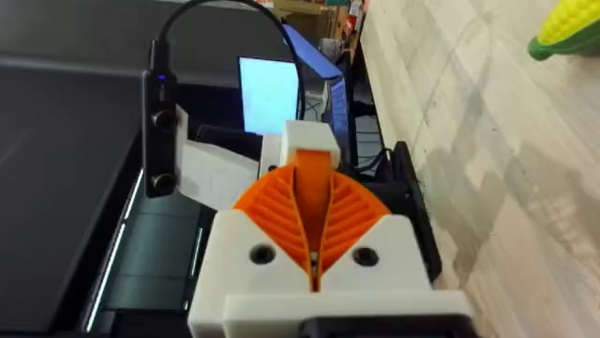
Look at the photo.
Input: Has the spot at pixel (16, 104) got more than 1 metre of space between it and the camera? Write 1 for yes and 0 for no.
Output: 1
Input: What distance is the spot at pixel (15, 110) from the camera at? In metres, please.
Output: 2.80 metres
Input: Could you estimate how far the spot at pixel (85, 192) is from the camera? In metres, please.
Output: 2.47 metres
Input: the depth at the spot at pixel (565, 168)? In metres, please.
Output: 0.21 metres
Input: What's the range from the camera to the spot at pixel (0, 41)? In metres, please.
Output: 3.00 metres
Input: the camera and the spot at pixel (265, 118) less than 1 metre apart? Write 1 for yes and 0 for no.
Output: 0
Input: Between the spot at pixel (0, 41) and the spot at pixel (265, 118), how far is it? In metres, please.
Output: 2.61 metres
